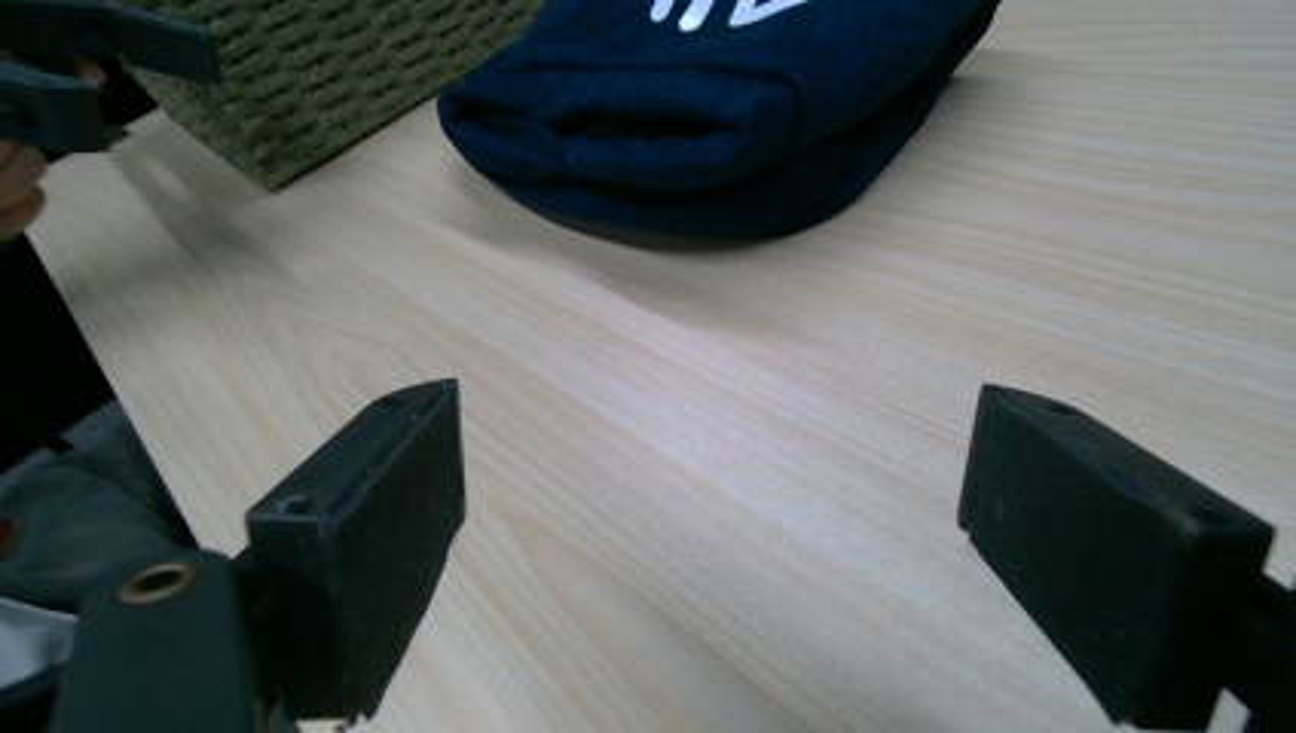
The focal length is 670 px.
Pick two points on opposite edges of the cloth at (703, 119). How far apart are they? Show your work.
Physical size ≈ 18.8 cm
Edges: (441, 119), (924, 119)
Apparent size = 924 - 441 = 483 px
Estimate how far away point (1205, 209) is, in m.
0.189
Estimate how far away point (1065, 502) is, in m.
0.076
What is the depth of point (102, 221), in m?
0.415
